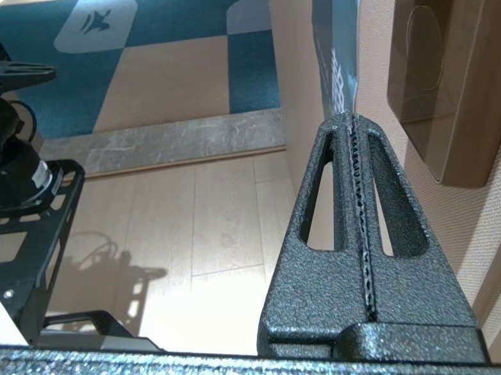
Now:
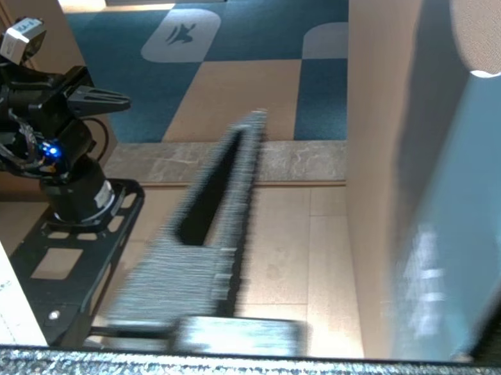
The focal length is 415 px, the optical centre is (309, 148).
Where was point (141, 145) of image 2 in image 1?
[70, 139]
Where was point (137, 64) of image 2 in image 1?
[51, 57]
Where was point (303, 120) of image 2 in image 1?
[237, 94]
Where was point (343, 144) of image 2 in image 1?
[279, 111]
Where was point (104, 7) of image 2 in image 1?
[1, 0]
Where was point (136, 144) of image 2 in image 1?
[65, 138]
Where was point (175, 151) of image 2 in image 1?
[109, 140]
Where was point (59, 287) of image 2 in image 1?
[9, 268]
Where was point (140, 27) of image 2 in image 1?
[48, 18]
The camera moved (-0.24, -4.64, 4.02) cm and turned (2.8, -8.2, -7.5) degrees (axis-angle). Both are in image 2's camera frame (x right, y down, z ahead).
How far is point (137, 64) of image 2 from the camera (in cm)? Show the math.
Match in image 1: (51, 57)
Lens distortion: small
With the camera's turn undone = (51, 57) rotated by (-2.8, 8.2, 7.5) degrees = (140, 57)
Parallax in y = 57 - 64 = -7 px, too small to triangulate
Depth by eye: about 220.8 cm
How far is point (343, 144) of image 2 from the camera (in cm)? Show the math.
Match in image 1: (279, 111)
Lens distortion: small
With the camera's turn undone = (279, 111) rotated by (-2.8, 8.2, 7.5) degrees = (342, 132)
Parallax in y = 132 - 144 = -12 px
Pixels from centre = 132 - 148 = -16 px
Depth = (focal length * move down - pixels from centre * move ahead) / parallax = (415 * (-4.64) - (-16) * 4.02) / (-12) = (-1925.6 - (-64.32)) / (-12) = -1861.28 / (-12) = 155.1 cm
